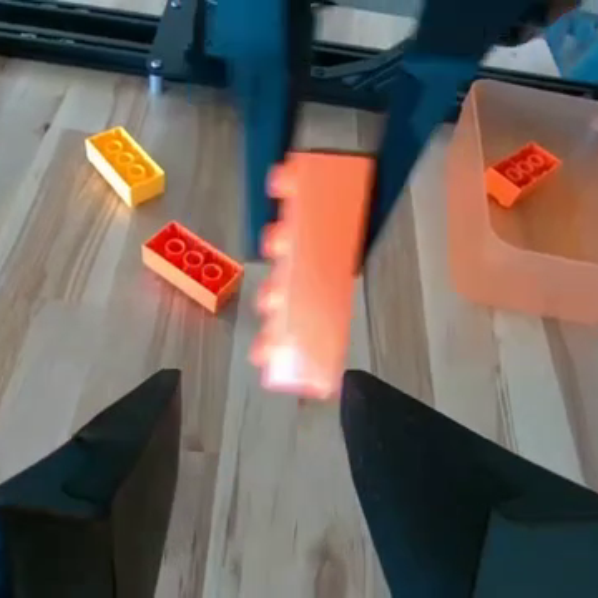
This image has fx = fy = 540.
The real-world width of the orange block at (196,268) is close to 3.8 centimetres.
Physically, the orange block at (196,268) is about 7.0 centimetres in length.
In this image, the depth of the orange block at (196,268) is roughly 36.6 centimetres.
